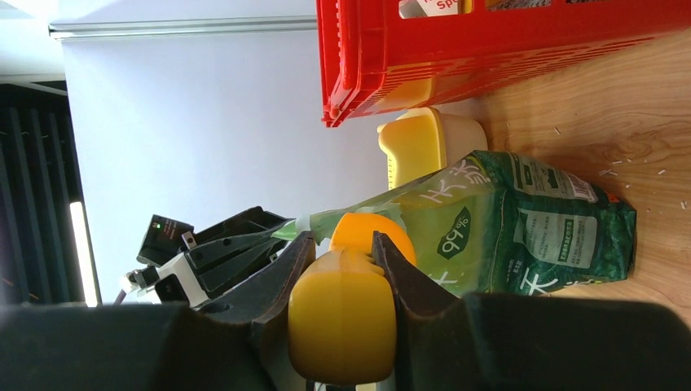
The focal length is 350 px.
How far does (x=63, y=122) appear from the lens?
2479 mm

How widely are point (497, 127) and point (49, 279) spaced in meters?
2.829

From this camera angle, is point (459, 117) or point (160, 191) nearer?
point (459, 117)

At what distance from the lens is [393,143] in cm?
51.6

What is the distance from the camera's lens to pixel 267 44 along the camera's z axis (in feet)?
3.221

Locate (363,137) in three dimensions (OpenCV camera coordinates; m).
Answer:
(0.062, -0.166, 1.032)

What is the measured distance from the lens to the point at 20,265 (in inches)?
80.02

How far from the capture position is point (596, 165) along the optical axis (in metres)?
0.324

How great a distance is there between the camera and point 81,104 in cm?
97.1

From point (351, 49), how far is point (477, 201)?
0.532ft

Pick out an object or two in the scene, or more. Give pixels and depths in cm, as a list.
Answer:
- yellow-orange scoop [342,318]: 7.9 cm
- box [415,142]: 50.9 cm

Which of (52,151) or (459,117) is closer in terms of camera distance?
(459,117)

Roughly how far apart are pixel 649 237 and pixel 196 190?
1.004m

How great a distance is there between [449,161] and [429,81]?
0.754ft

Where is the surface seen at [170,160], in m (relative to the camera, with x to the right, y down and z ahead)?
(-0.495, -0.094, 1.006)

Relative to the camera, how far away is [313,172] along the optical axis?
3.404 ft

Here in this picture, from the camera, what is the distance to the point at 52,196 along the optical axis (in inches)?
91.79

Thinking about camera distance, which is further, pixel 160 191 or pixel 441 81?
pixel 160 191
